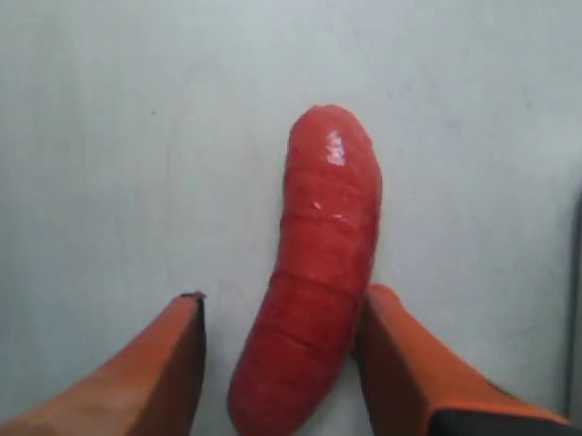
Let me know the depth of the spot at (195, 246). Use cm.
14.4 centimeters.
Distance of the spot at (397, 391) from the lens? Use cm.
9.1 centimeters.
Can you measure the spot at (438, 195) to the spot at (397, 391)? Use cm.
6.8 centimeters.
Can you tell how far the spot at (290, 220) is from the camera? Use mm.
119 millimeters.
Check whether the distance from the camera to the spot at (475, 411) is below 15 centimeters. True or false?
True.
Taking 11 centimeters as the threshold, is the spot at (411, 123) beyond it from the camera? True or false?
True.
